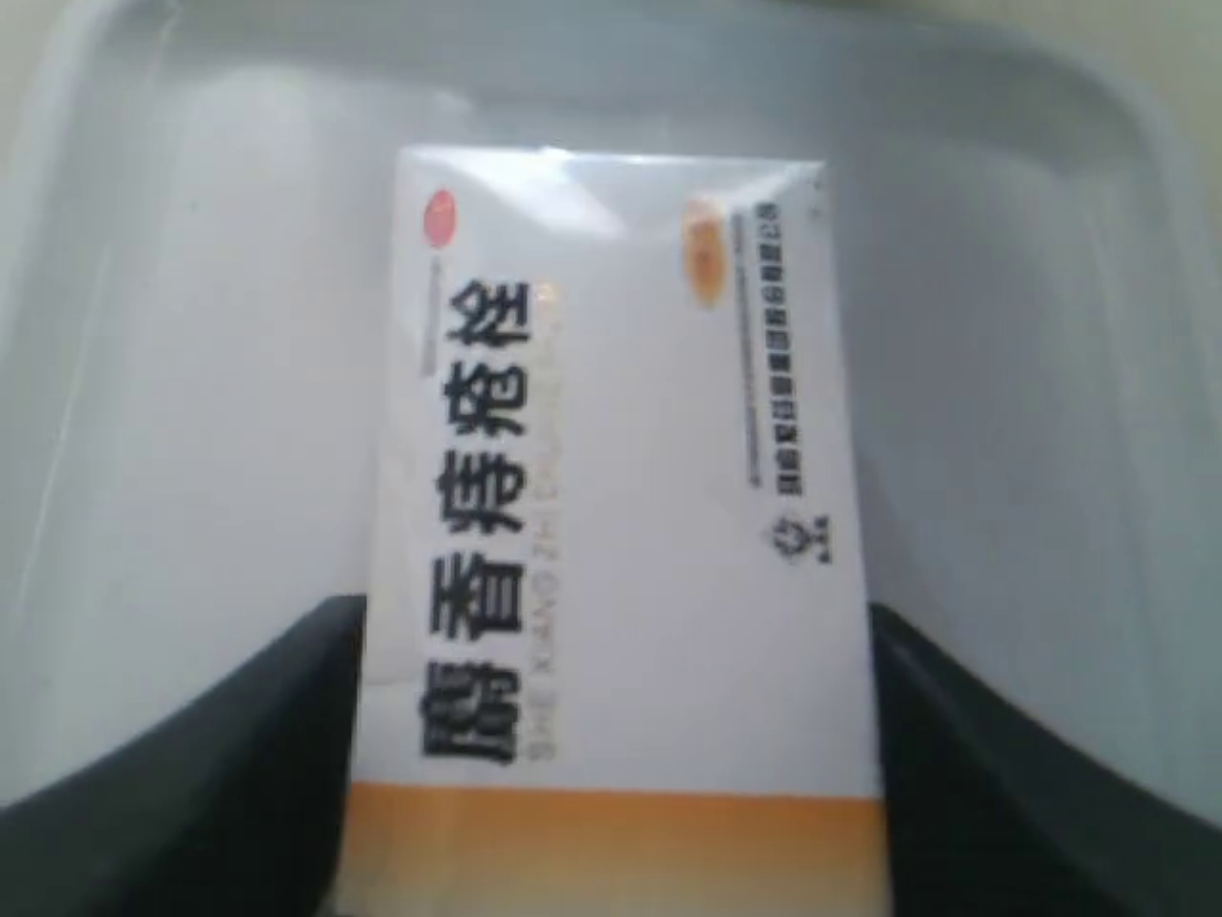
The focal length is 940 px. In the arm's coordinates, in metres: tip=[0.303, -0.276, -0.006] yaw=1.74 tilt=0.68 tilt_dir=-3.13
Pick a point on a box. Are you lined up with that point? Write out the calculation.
Box: at (611, 476)
Going straight down, the gripper lands at: (620, 666)
Offset right in the picture ≈ -0.004 m
Offset up in the picture ≈ 0.018 m
Picture right, in the arm's axes = (cos(yaw), sin(yaw)) = (cos(1.74), sin(1.74)) = (-0.168, 0.986)
Picture up, in the arm's axes = (-sin(yaw), cos(yaw)) = (-0.986, -0.168)
Move = offset right × picture right + offset up × picture up = -0.004 × (-0.168, 0.986) + 0.018 × (-0.986, -0.168) = (-0.017, -0.007) m
New position = tip + move = (0.303, -0.276) + (-0.017, -0.007) = (0.286, -0.283) m
Length of the move = √((-0.017)² + (-0.007)²) = 0.018 m
Lined up (within 0.02 m)? 0.018 < 0.02, so yes
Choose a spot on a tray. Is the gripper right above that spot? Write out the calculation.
Tray: at (1033, 285)
Going straight down, the gripper lands at: (620, 666)
Offset right in the picture ≈ 0.074 m
Offset up in the picture ≈ 0.064 m
Picture right, in the arm's axes = (cos(yaw), sin(yaw)) = (cos(1.74), sin(1.74)) = (-0.168, 0.986)
Picture up, in the arm's axes = (-sin(yaw), cos(yaw)) = (-0.986, -0.168)
Move = offset right × picture right + offset up × picture up = 0.074 × (-0.168, 0.986) + 0.064 × (-0.986, -0.168) = (-0.076, 0.062) m
New position = tip + move = (0.303, -0.276) + (-0.076, 0.062) = (0.227, -0.214) m
Length of the move = √((-0.076)² + 0.062²) = 0.098 m
Lined up (within 0.02 m)? 0.098 ≥ 0.02, so no
